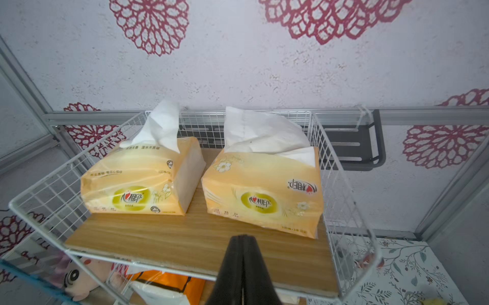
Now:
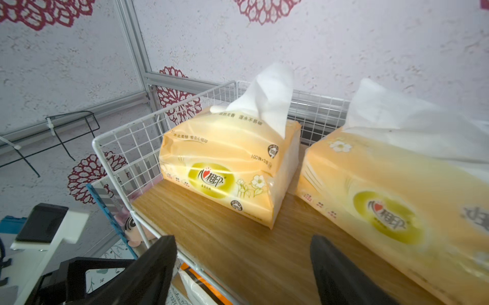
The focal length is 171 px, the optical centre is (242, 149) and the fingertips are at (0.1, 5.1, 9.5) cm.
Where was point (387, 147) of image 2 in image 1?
[250, 155]
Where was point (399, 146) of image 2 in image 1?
[258, 151]
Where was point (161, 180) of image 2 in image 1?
[90, 215]
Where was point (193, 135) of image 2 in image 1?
[108, 170]
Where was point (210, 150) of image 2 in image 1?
[126, 177]
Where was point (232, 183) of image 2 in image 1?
[148, 196]
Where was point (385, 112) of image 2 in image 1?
[247, 127]
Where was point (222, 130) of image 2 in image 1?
[131, 160]
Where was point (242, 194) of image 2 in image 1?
[157, 200]
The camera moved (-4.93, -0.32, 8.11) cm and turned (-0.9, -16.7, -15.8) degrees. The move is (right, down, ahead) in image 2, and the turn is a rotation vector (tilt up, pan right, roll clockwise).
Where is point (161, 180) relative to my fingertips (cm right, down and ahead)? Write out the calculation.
In image 1: (90, 215)
Lens distortion: small
Without the rotation = (90, 215) rotated by (0.9, 16.7, 15.8) degrees = (154, 171)
Parallax in y = 171 - 180 = -9 px, too small to triangulate
Depth ≈ 19.1 cm
Right of the camera ≈ -9.0 cm
Down from the camera ≈ 3.2 cm
From the fingertips = (right, down, depth) - fingertips = (-9.0, 3.2, 19.1) - (0.1, 5.1, 9.5) = (-9.1, -1.9, 9.6) cm
Between the fingers? no
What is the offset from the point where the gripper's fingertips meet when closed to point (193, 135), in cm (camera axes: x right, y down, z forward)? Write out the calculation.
In image 1: (108, 170)
Lens distortion: small
Without the rotation = (108, 170) rotated by (0.9, 16.7, 15.8) degrees = (174, 139)
Parallax in x = 174 - 193 = -19 px
Pixels from centre = 174 - 242 = -68 px
Depth = (focal length * move right - pixels from centre * move ahead) / parallax = (171 * (-4.93) - (-68) * 8.11) / (-19) = (-843.03 - (-551.48)) / (-19) = -291.55 / (-19) = 15.3 cm
Right of the camera = (x - centre x) * depth / focal length = (193 - 242) * 15.3 / 171 = -4.4 cm
Down from the camera = (y - centre y) * depth / focal length = (135 - 149) * 15.3 / 171 = -1.3 cm
From the fingertips = (right, down, depth) - fingertips = (-4.4, -1.3, 15.3) - (0.1, 5.1, 9.5) = (-4.5, -6.4, 5.8) cm
Between the fingers? no
